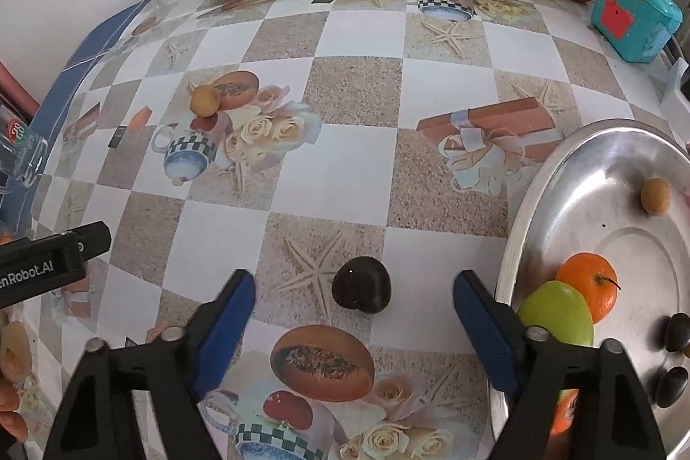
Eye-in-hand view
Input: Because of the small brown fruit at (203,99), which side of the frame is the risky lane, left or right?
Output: Left.
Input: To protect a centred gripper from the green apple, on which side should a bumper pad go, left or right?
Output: Right.
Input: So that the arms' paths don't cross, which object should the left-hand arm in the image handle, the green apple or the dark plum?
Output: The dark plum.
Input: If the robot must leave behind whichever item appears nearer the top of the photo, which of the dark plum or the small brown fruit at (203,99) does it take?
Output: The dark plum.
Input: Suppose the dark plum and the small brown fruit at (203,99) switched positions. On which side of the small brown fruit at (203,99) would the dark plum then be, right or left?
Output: Left.
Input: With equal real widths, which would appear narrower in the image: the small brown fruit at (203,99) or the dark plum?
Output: The small brown fruit.
